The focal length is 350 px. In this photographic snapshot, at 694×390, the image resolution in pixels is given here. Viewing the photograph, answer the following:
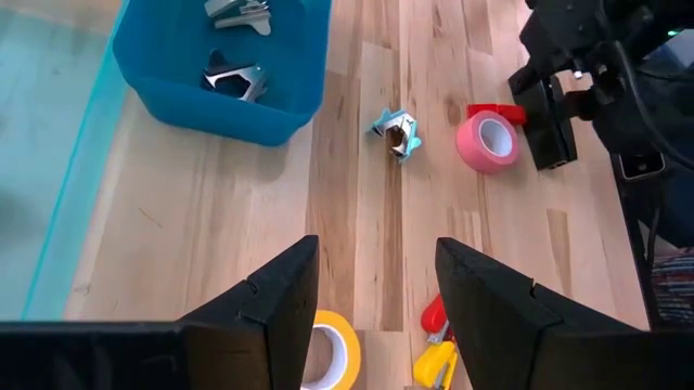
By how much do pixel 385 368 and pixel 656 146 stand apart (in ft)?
0.890

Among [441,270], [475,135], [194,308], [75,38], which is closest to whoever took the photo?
[441,270]

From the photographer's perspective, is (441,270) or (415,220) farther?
(415,220)

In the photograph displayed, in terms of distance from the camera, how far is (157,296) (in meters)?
0.230

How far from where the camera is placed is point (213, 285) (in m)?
0.244

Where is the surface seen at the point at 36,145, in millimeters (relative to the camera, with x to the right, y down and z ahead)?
(-206, -35, 229)

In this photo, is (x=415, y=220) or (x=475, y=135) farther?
(x=475, y=135)

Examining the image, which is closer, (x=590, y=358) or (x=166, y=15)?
(x=590, y=358)

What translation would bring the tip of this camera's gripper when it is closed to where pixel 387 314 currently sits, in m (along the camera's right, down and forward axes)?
(0.021, 0.076, 0.176)

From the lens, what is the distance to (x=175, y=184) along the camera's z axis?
0.254 metres

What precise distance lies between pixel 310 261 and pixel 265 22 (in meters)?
0.293

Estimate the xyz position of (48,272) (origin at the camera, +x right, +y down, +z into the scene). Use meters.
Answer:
(-0.184, 0.045, 0.212)

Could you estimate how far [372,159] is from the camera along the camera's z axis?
1.063ft

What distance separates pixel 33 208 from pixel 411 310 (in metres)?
0.276

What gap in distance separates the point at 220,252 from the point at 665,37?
0.369 meters

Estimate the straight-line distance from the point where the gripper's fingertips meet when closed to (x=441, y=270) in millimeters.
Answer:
18

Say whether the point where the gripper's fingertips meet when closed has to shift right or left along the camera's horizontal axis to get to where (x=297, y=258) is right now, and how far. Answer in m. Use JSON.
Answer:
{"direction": "left", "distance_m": 0.023}

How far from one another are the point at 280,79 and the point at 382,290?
20.4 centimetres

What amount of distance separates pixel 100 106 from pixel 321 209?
178 mm

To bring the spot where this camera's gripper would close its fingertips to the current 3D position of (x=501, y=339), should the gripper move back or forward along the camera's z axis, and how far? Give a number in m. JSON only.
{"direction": "back", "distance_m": 0.038}

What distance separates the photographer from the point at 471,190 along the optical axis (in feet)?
1.172

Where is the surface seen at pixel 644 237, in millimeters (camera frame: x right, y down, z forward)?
(374, 50, 440)

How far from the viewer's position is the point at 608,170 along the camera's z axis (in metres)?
0.456

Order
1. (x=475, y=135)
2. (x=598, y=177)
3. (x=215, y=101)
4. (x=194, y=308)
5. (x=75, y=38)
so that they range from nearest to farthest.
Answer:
(x=215, y=101)
(x=194, y=308)
(x=75, y=38)
(x=475, y=135)
(x=598, y=177)

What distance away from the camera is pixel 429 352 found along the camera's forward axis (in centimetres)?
27.8

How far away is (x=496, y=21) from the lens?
1.509 ft

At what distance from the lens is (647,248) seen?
435mm
